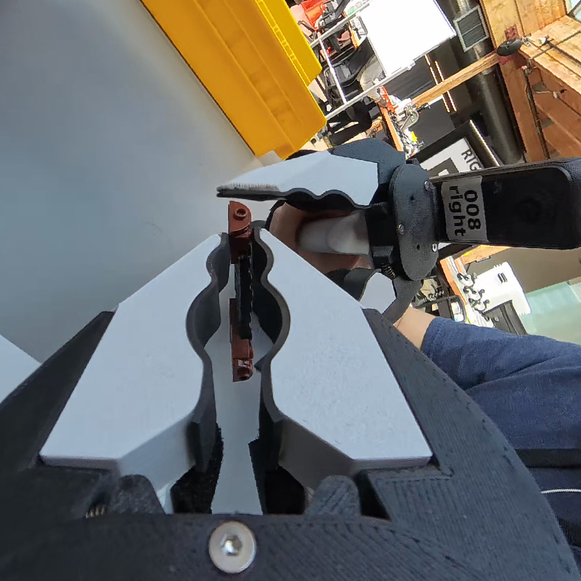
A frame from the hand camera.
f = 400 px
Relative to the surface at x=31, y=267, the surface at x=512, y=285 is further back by 3.843 metres.
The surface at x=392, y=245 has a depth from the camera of 0.245 metres.
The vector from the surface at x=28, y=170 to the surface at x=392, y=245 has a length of 0.214 metres.
